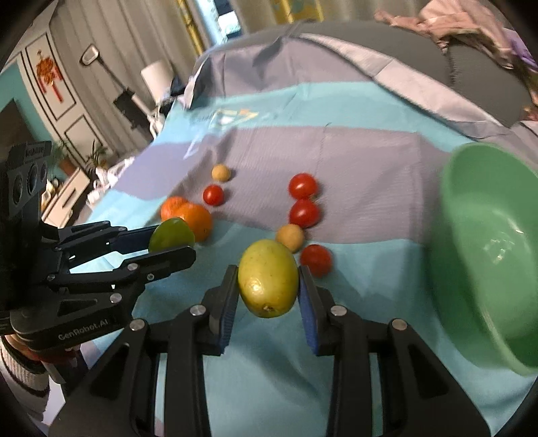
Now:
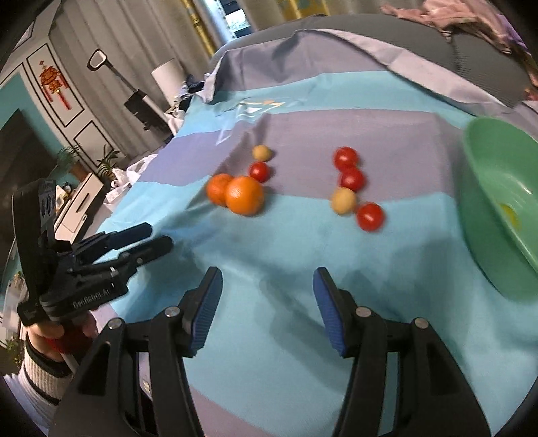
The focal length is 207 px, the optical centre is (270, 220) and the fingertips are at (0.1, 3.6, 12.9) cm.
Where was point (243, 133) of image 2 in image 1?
[206, 150]
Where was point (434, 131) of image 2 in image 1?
[412, 156]
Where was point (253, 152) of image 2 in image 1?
[212, 172]
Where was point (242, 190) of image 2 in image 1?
[187, 219]
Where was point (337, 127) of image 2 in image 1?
[303, 147]
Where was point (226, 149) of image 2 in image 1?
[188, 166]
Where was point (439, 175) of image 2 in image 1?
[407, 215]
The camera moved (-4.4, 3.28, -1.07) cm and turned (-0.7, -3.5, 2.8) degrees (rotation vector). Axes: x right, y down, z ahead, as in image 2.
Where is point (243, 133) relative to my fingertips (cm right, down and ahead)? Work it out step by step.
Same point in image 1: (206, 150)
Lens distortion: too large to triangulate
Depth by eye ~ 31.1 cm
Right of the camera ~ -4.2 cm
Down from the camera ~ -14.0 cm
Offset = (right, down, depth) - fingertips = (-4.2, -14.0, 31.1) - (0.1, 3.6, 12.9) = (-4.3, -17.6, 18.2) cm
Between the fingers? no
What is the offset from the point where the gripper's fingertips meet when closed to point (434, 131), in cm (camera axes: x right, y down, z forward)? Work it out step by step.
Same point in image 1: (412, 156)
Lens distortion: too large to triangulate
Depth by eye ~ 18.0 cm
Right of the camera ~ 20.7 cm
Down from the camera ~ -11.2 cm
Offset = (right, down, depth) - fingertips = (20.7, -11.2, 18.0) - (0.1, 3.6, 12.9) = (20.6, -14.8, 5.1) cm
Between the fingers? no
